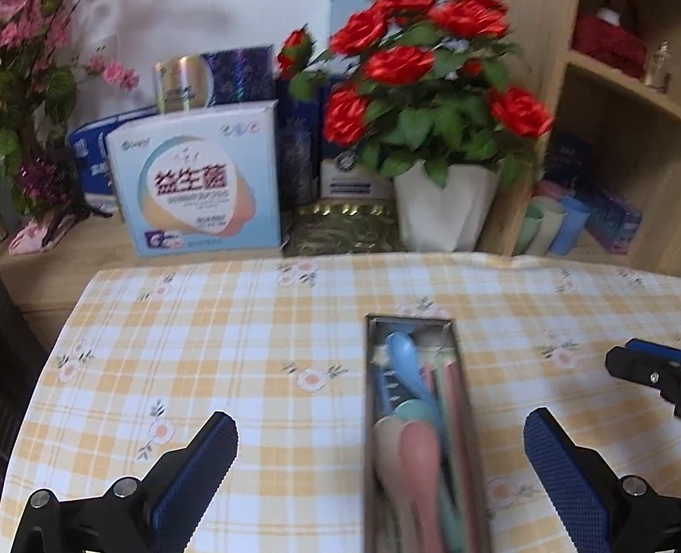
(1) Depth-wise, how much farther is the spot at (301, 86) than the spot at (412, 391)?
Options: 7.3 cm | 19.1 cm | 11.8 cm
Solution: 7.3 cm
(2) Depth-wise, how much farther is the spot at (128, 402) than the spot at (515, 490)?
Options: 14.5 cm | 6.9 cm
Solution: 6.9 cm
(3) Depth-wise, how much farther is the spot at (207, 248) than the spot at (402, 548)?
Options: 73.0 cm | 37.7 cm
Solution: 37.7 cm
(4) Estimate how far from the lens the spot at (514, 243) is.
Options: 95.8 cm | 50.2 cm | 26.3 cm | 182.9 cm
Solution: 50.2 cm
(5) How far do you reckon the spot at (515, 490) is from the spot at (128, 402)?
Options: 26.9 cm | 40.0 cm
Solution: 40.0 cm
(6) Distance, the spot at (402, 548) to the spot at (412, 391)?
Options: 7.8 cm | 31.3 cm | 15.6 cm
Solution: 15.6 cm
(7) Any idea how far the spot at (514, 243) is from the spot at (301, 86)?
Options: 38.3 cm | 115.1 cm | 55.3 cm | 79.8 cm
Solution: 38.3 cm
